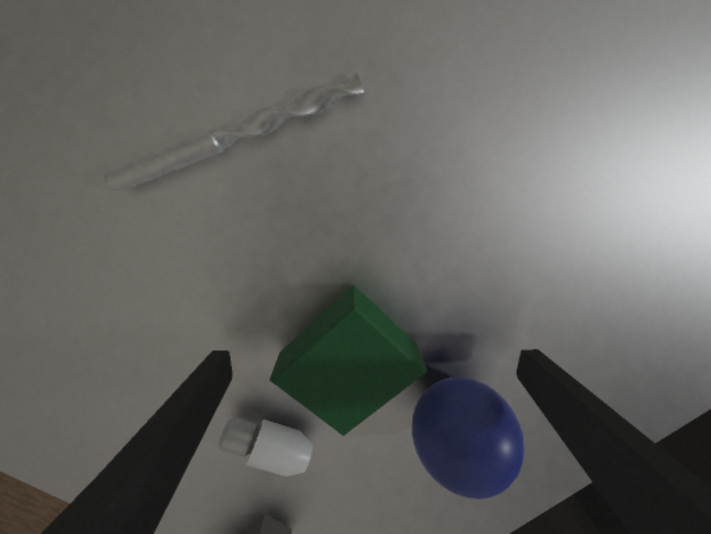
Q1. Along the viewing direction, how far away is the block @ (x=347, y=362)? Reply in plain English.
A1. I'd estimate 103 mm.

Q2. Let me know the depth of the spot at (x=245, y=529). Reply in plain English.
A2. About 157 mm.

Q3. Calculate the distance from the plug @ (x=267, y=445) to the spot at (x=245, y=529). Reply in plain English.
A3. Around 79 mm, point to point.

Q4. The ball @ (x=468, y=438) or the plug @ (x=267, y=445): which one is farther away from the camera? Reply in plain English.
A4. The more distant is the plug.

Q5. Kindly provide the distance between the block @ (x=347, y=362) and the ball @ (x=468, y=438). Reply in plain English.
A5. The distance is about 46 mm.

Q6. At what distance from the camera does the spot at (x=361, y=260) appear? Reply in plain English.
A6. It's roughly 111 mm from the lens.

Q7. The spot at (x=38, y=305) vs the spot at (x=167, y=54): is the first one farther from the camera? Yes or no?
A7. yes

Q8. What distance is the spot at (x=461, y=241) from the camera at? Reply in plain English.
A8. It's about 109 mm away.

